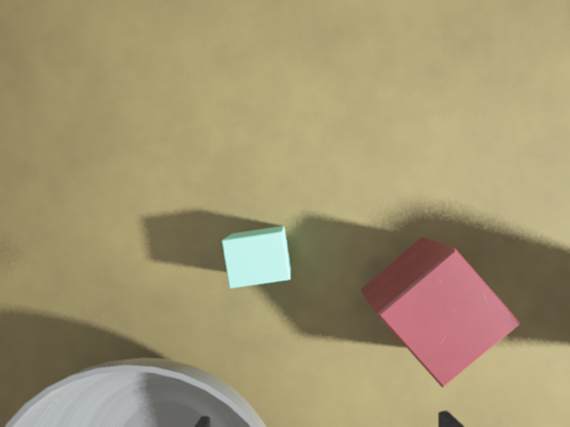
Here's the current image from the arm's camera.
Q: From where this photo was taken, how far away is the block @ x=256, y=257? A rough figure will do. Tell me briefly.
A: 21 cm from the camera.
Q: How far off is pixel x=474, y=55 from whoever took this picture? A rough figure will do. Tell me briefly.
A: About 23 cm.
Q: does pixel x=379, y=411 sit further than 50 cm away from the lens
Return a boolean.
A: false
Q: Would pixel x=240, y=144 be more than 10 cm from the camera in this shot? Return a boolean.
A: true
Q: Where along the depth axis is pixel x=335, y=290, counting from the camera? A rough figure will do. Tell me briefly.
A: Depth: 24 cm.
